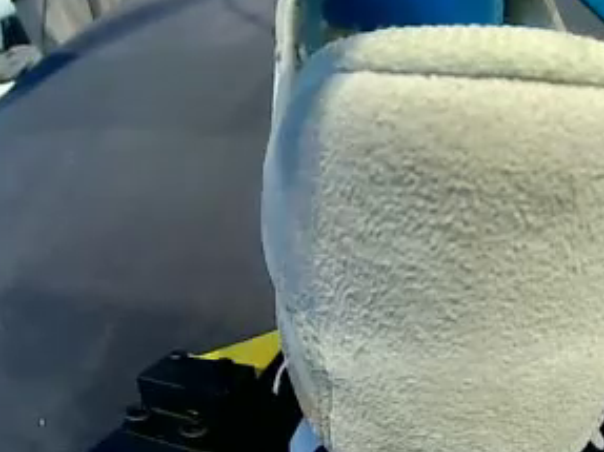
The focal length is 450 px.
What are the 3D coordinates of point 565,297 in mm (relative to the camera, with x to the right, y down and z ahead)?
(38, 12, 56)

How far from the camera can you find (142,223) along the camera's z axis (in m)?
0.214

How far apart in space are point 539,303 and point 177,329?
14.1 centimetres

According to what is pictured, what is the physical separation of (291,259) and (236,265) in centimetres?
11.9

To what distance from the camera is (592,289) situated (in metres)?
0.055

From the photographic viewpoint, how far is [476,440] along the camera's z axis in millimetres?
68

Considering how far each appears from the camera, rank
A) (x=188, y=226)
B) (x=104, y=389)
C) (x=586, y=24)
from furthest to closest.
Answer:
(x=586, y=24), (x=188, y=226), (x=104, y=389)

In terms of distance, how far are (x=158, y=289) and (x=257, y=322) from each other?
1.95 inches

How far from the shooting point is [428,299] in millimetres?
61

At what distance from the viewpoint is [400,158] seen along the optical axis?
0.055m

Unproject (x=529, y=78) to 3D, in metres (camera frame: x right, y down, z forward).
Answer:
(0.029, -0.019, 0.049)

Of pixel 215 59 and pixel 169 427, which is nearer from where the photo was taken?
pixel 169 427

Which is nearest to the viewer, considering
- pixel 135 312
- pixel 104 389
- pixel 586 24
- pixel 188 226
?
pixel 104 389

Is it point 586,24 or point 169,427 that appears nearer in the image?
point 169,427

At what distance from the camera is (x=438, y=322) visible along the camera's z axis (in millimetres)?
62

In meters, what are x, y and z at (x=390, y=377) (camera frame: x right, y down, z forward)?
(0.013, 0.025, 0.068)

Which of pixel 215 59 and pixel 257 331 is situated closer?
pixel 257 331

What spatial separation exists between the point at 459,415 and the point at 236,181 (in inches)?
6.96

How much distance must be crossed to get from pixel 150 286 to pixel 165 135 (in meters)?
0.119

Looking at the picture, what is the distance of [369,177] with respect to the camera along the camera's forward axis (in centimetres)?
5.8

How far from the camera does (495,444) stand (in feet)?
0.221

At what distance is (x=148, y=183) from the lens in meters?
0.237

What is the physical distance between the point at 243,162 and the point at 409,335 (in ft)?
0.606
